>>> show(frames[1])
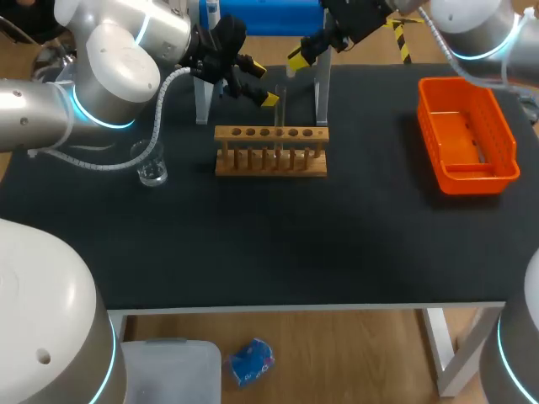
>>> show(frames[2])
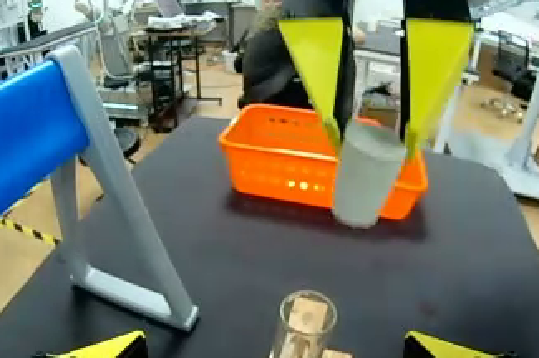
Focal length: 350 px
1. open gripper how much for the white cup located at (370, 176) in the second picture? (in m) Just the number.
0.017
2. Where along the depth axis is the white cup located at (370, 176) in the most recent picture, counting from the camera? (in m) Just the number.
0.092
